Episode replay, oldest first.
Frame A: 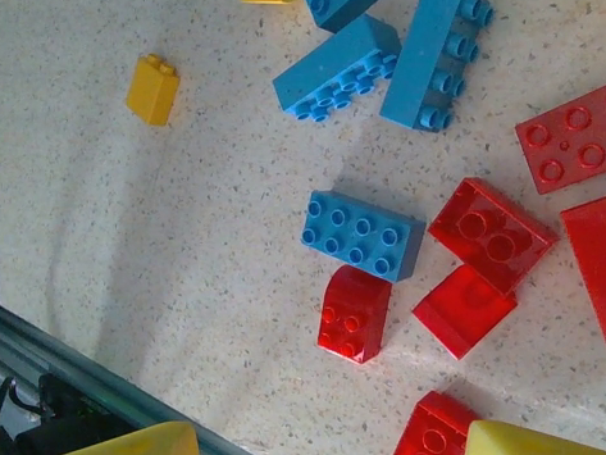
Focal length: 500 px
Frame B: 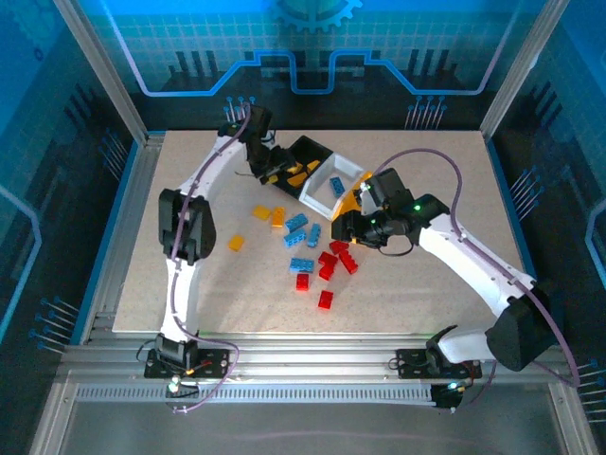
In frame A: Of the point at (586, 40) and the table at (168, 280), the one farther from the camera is the table at (168, 280).
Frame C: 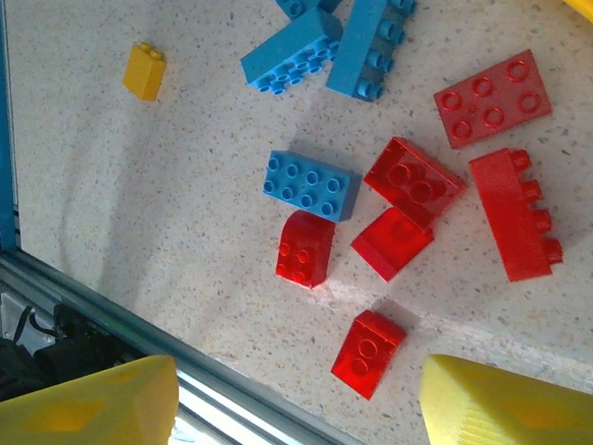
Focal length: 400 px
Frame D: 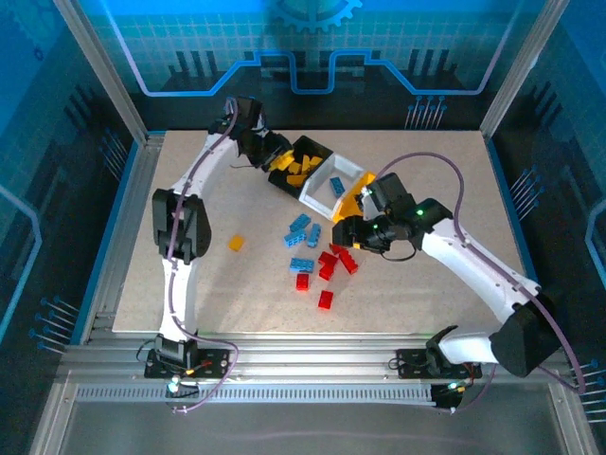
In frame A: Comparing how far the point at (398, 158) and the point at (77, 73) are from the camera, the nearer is the point at (398, 158).
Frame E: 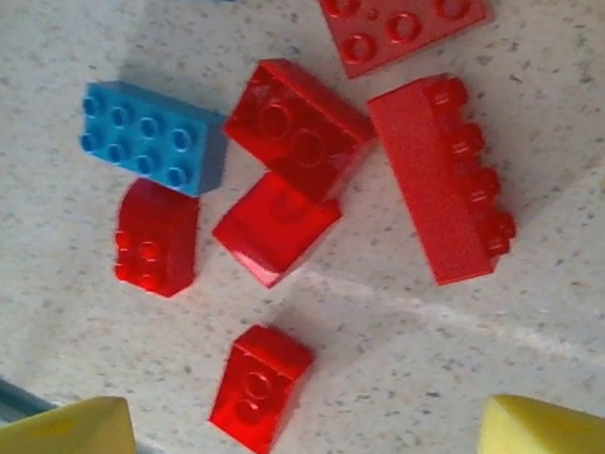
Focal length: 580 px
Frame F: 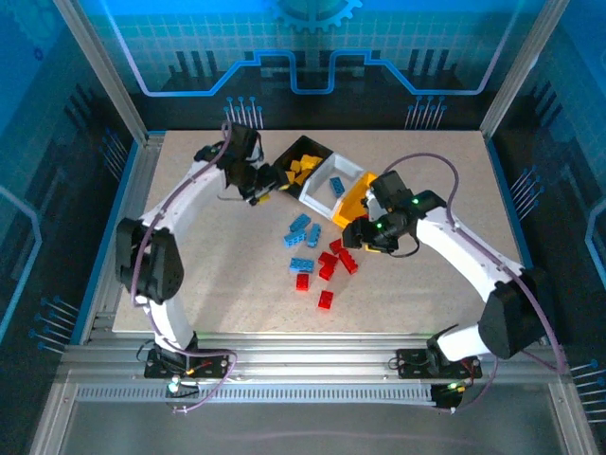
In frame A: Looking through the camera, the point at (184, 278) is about 388 millimetres away.
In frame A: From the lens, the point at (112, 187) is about 433 millimetres away.
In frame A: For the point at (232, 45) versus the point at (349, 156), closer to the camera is the point at (349, 156).
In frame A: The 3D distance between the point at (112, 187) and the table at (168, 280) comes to 99 millimetres.
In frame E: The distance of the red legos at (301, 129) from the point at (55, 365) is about 233 millimetres.
